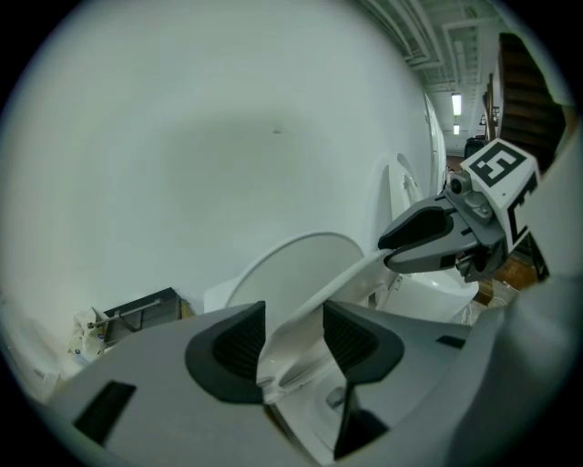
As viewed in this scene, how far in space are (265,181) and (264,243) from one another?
0.183m

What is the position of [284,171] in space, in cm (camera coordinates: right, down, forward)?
(-1.9, -18.2, 38.8)

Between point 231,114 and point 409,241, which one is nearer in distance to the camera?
point 409,241

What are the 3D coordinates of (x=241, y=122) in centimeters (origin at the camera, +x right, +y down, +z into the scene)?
(-12.8, -28.8, 29.0)

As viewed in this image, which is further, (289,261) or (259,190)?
(259,190)

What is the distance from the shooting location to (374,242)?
792 millimetres

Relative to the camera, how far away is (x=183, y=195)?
0.273 meters

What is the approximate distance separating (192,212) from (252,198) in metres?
0.159

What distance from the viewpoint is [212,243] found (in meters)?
0.336

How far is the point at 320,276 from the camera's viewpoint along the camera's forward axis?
0.763ft

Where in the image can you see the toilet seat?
(348, 280)

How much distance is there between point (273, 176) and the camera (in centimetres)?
37.5

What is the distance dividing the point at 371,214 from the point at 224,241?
2.362 feet

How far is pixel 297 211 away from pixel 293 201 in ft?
0.117

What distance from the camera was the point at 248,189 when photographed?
349 mm

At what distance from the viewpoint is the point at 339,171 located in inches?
19.53

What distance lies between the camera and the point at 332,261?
24.2 centimetres

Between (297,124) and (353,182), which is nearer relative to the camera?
(297,124)
